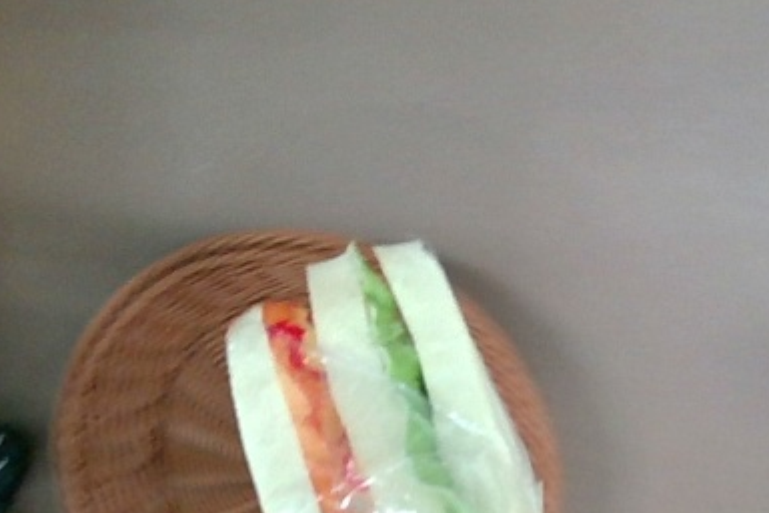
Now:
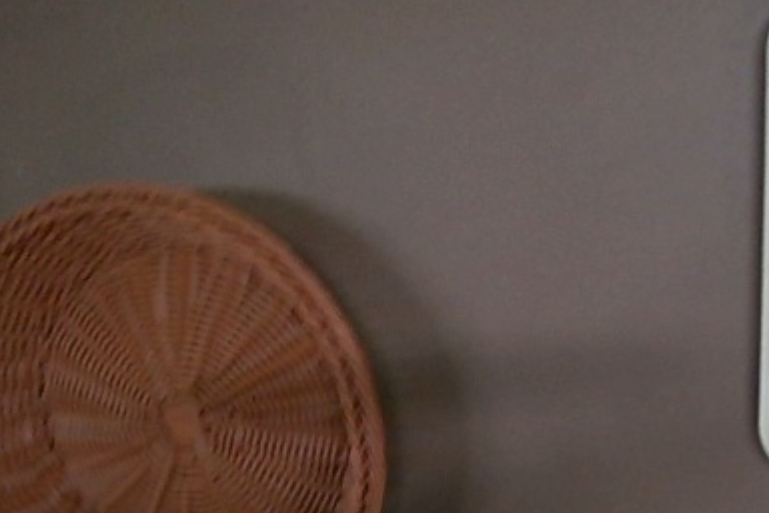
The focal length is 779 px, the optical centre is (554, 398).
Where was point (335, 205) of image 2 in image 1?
[536, 299]
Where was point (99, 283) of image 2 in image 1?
hidden
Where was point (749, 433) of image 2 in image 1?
out of view
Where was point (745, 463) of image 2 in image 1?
out of view
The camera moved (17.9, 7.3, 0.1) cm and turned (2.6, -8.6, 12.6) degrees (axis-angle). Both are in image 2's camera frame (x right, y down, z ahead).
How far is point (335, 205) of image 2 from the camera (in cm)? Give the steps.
Same point in image 1: (536, 299)
Lens distortion: small
With the camera's turn undone = (536, 299) rotated by (-2.6, 8.6, -12.6) degrees = (635, 328)
Parallax in x = 635 - 335 = 300 px
Pixels from centre = 635 - 554 = 81 px
Depth = (focal length * move right - pixels from centre * move ahead) / parallax = (779 * 17.9 - 81 * 0.1) / 300 = (13944.1 - 8.1) / 300 = 13936 / 300 = 46.5 cm
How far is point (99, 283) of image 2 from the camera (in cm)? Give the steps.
Same point in image 1: hidden, so can't triangulate
Estimated depth ~ 48.3 cm
